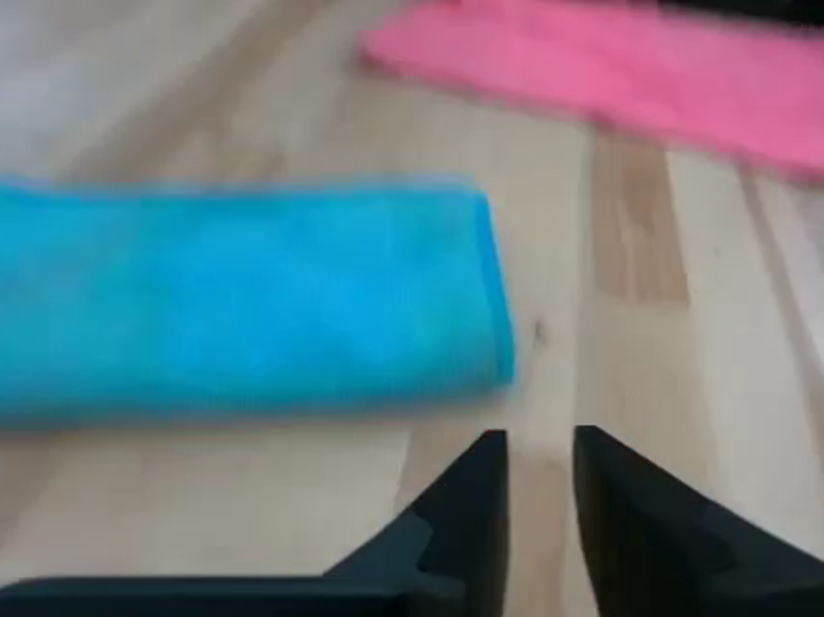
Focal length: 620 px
Left or right: where is the blue towel at (192, 295) relative to the jaws?
Left.
Camera distance of the blue towel at (192, 295)?
18.9 centimetres.
